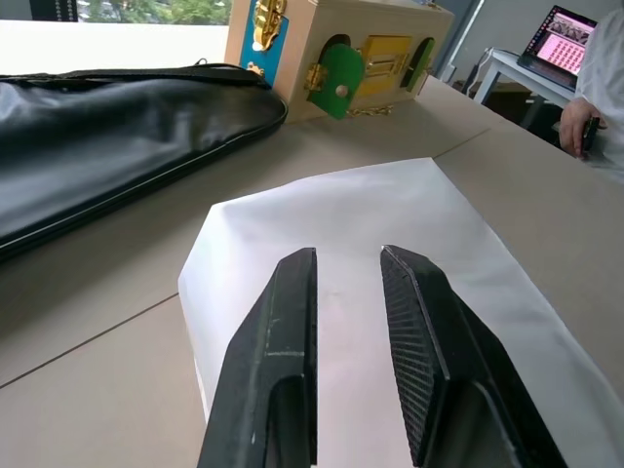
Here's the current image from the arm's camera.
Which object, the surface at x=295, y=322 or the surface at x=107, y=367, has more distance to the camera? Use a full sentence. Between the surface at x=295, y=322 and the surface at x=107, y=367, the greater distance from the camera belongs to the surface at x=107, y=367.
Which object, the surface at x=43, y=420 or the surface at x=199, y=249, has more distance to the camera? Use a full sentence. Between the surface at x=43, y=420 and the surface at x=199, y=249, the greater distance from the camera belongs to the surface at x=199, y=249.
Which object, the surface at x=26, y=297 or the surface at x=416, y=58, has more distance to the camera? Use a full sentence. Between the surface at x=26, y=297 and the surface at x=416, y=58, the greater distance from the camera belongs to the surface at x=416, y=58.
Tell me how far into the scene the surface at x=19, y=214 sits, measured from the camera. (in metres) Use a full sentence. The camera is separated from the surface at x=19, y=214 by 0.211 m.
